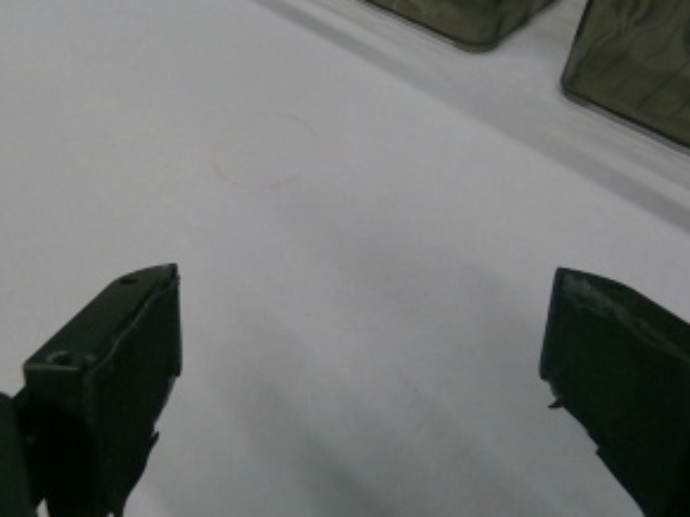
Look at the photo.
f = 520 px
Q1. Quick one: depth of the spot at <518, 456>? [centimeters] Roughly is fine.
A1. Roughly 12 cm

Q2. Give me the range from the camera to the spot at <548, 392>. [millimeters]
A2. Roughly 133 mm

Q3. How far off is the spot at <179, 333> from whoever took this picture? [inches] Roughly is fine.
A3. Roughly 4 in

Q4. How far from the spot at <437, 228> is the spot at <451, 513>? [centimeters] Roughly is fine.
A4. Roughly 8 cm

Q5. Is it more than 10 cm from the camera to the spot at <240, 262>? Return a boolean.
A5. True

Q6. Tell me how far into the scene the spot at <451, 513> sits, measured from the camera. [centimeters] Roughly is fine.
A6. Roughly 12 cm

